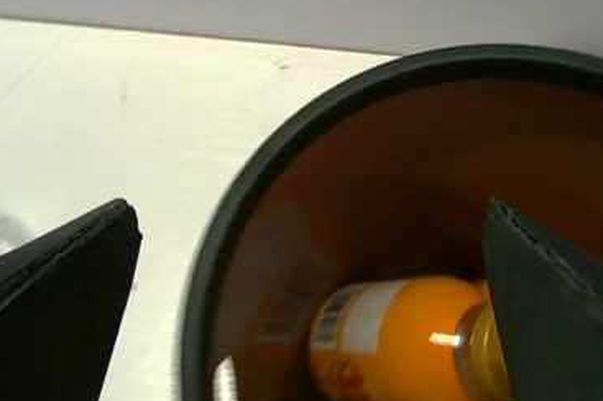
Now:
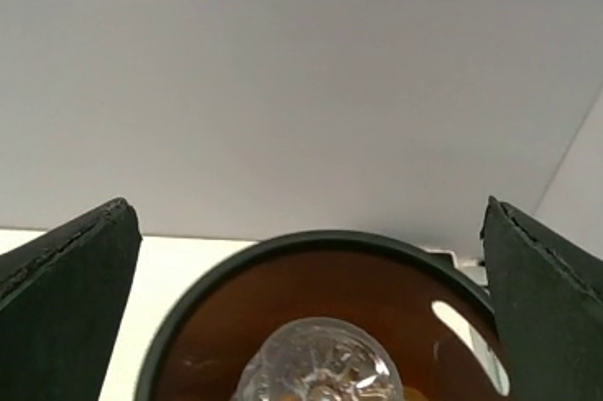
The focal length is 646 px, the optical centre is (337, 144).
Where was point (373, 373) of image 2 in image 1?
hidden
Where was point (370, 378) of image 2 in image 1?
hidden
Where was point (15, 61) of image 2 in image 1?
out of view
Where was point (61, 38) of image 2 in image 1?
out of view
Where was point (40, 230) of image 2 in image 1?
[185, 36]
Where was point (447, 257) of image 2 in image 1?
out of view
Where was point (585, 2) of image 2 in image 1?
out of view
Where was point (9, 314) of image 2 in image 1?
on the gripper
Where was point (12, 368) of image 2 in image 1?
on the gripper
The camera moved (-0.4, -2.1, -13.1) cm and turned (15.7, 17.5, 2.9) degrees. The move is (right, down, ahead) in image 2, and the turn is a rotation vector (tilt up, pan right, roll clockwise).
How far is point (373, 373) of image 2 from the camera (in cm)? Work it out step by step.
In image 1: hidden, so can't triangulate
Depth ≈ 25.1 cm
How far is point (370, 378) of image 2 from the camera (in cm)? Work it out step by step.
In image 1: hidden, so can't triangulate
Depth ≈ 24.9 cm
